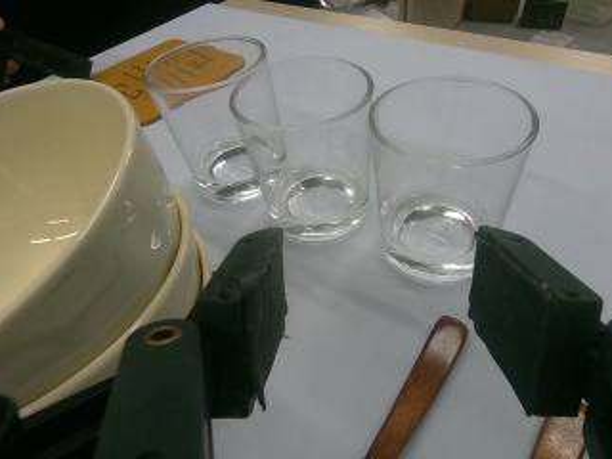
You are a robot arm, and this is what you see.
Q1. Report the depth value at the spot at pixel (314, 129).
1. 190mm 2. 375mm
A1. 1.

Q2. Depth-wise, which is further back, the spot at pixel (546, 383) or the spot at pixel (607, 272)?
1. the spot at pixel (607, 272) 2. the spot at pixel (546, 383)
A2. 1.

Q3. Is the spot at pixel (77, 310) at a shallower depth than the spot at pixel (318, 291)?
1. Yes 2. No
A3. 1.

